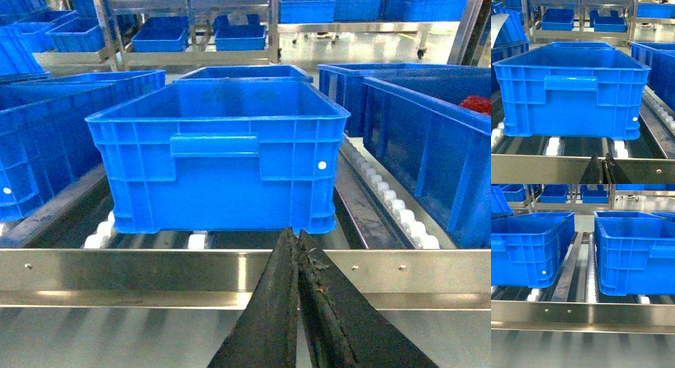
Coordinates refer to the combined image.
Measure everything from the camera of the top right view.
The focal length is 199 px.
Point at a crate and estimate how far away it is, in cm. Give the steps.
Position in the image: (571, 94)
Edges: (500, 87), (642, 92)
Size in the image = sqrt((642 - 500)^2 + (92 - 87)^2) = 142 px
Physical size ≈ 29.0 cm
Distance = focal length * physical size / size in the image = 199 * 29.0 / 142 = 40.6 cm
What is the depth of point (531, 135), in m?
0.44
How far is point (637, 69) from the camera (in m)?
0.38
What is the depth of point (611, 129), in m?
0.44
